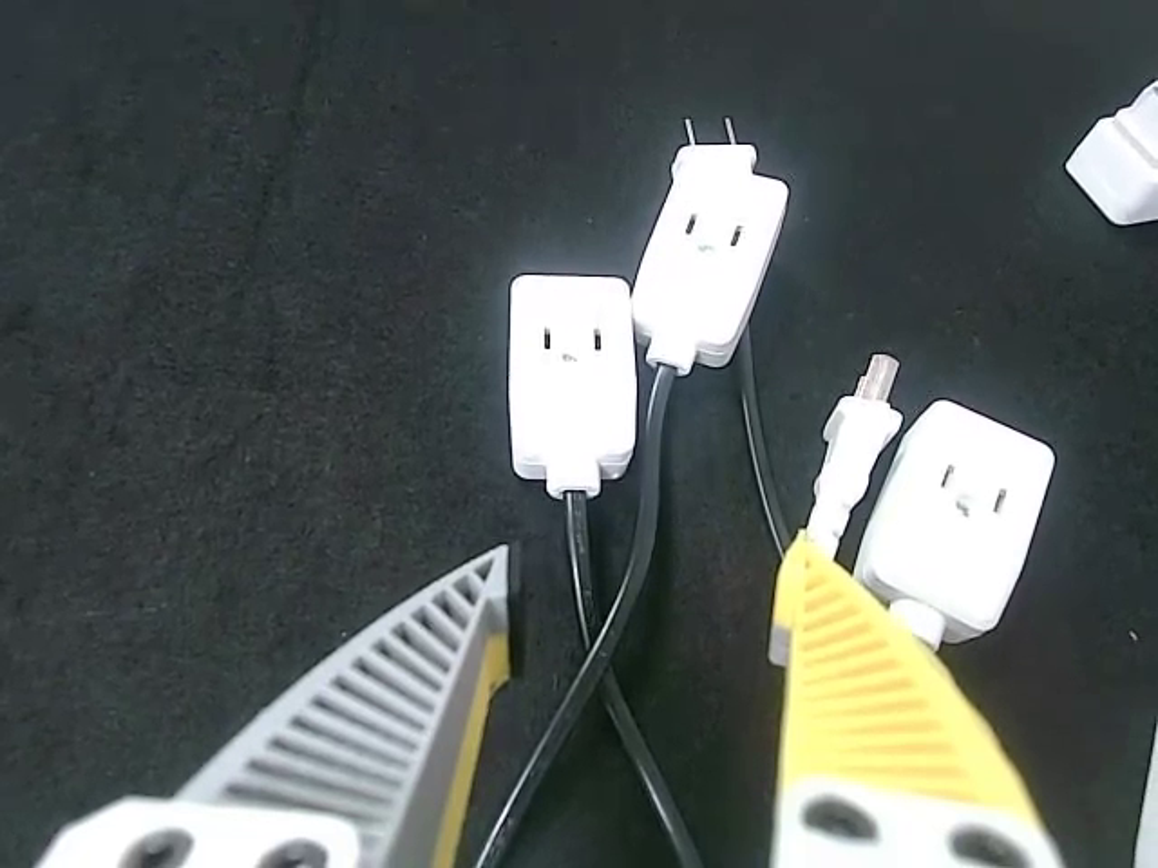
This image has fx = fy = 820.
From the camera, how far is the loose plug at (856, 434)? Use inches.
7.5 in
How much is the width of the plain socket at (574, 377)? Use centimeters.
3.0 cm
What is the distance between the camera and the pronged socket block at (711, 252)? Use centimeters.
20.6 cm
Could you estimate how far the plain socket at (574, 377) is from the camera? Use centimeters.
19.0 cm
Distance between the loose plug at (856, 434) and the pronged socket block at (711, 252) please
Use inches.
2.2 in
